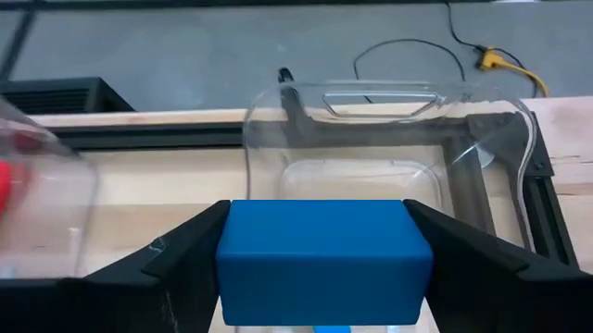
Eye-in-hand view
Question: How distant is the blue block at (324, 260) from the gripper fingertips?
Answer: About 3.0 centimeters

